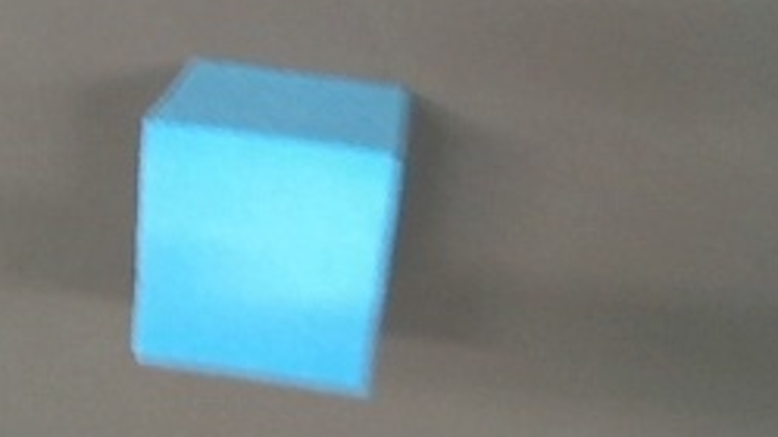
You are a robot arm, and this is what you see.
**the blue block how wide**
2.4 inches

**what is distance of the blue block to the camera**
11.1 inches

